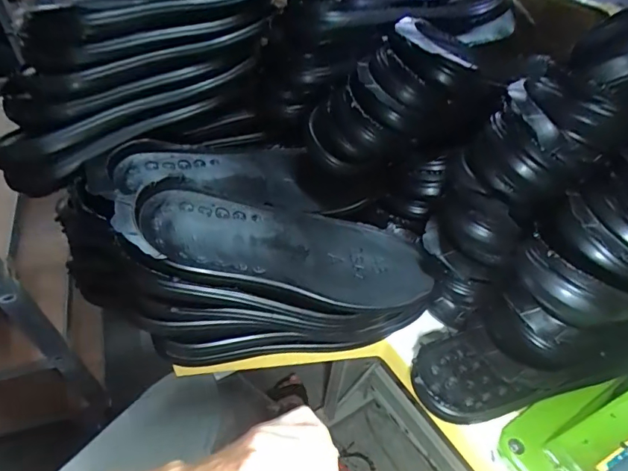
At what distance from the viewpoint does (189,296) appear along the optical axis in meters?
0.367

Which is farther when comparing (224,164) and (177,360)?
(224,164)

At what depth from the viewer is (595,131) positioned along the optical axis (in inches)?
12.07

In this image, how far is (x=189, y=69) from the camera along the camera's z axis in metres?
0.484

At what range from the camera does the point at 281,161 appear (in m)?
0.521

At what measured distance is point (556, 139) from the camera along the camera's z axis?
315mm

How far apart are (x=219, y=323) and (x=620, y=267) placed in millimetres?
316

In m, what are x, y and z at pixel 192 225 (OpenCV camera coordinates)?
(-0.107, -0.009, 0.395)

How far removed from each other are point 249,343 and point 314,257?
0.342 ft

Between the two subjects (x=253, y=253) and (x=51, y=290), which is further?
(x=51, y=290)

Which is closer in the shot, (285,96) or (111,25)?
(111,25)

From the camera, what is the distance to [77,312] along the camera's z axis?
4.361ft

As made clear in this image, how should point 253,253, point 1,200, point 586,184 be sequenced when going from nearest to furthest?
point 586,184, point 253,253, point 1,200

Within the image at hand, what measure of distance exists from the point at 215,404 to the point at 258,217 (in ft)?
1.043

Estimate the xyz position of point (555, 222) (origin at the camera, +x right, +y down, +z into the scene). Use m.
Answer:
(0.181, -0.010, 0.340)

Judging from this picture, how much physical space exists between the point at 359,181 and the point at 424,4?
0.193m

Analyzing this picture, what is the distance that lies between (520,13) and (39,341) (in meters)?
0.917

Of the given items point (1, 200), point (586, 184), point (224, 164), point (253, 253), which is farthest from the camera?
point (1, 200)

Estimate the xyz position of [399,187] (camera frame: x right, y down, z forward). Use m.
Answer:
(0.089, -0.049, 0.470)

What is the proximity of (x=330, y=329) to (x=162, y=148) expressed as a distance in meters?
0.256

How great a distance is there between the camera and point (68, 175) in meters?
0.438

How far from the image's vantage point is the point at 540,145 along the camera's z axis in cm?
31.7

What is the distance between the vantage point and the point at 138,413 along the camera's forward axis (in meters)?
0.589
